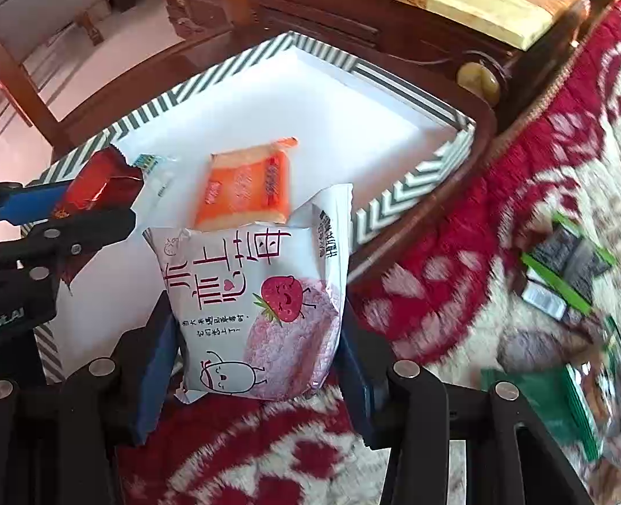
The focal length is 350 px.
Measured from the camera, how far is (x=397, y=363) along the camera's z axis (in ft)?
0.273

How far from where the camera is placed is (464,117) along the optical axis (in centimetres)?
22.6

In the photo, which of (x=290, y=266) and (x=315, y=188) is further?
(x=315, y=188)

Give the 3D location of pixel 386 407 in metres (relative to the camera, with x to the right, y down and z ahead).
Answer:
(0.018, 0.035, 0.074)

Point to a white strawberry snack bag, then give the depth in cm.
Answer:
(256, 295), 9.7 cm

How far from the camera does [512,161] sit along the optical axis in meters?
0.277

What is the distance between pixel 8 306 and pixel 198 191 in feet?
0.645

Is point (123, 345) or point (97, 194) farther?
point (97, 194)

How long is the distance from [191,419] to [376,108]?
279 mm

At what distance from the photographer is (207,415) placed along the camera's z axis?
7.83 inches

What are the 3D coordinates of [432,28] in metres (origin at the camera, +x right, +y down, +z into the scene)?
(0.212, -0.347, 0.463)

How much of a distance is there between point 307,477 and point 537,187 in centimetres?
27.1

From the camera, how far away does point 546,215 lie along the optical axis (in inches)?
9.14

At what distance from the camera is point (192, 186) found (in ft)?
0.869

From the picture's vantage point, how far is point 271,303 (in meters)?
0.096

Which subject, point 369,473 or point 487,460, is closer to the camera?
point 487,460

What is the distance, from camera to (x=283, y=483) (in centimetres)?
16.9

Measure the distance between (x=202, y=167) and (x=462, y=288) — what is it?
0.217 meters
